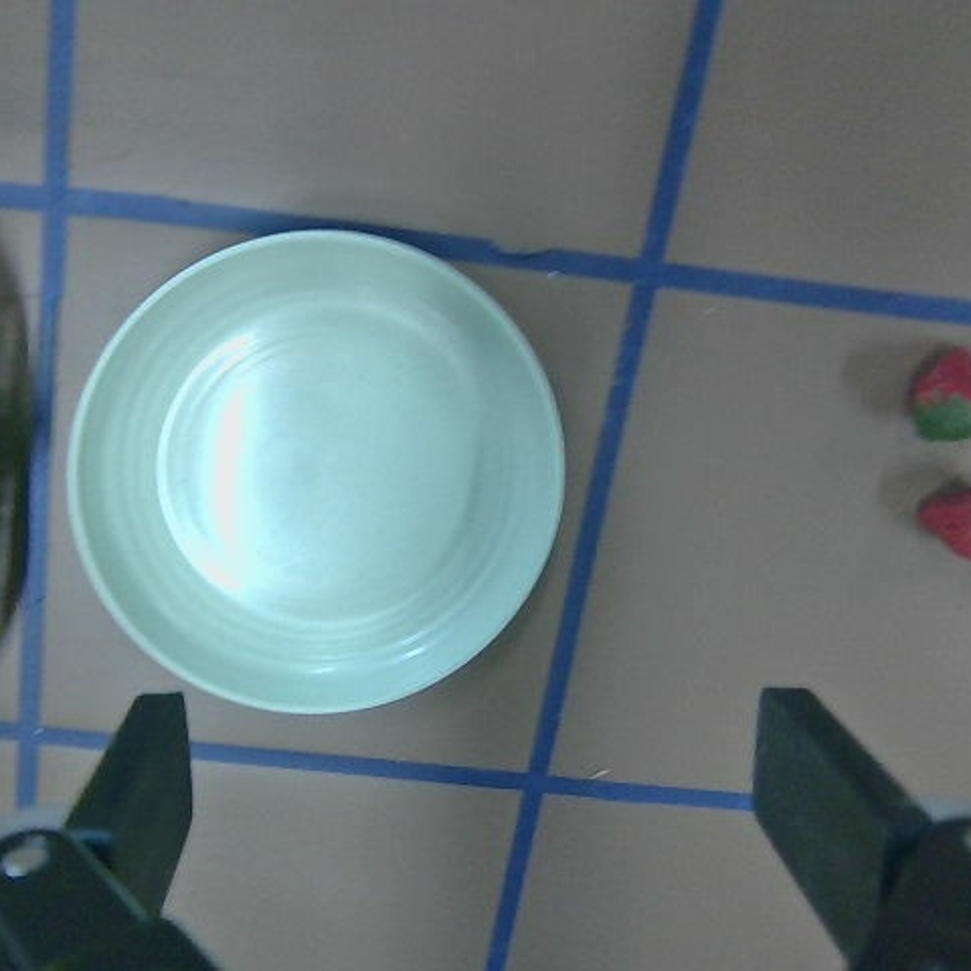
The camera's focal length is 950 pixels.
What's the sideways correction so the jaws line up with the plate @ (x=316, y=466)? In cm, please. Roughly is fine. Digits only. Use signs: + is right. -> -5
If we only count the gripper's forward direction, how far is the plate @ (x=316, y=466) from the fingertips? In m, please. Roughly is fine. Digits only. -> 0.24
